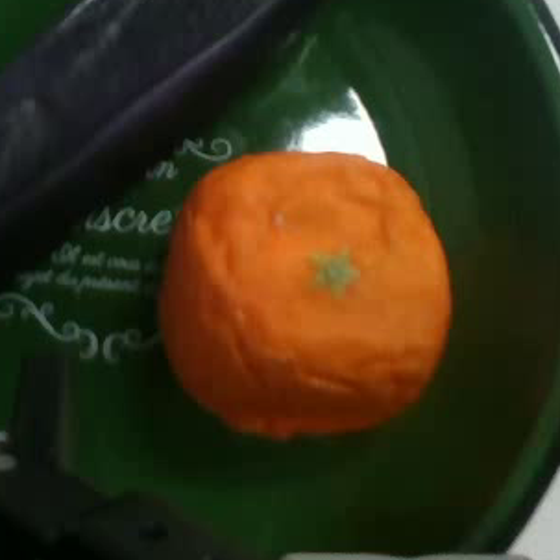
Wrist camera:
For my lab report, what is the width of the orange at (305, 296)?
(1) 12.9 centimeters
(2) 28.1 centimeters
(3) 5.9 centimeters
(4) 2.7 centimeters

3

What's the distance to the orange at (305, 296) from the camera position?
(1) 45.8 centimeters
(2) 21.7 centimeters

2

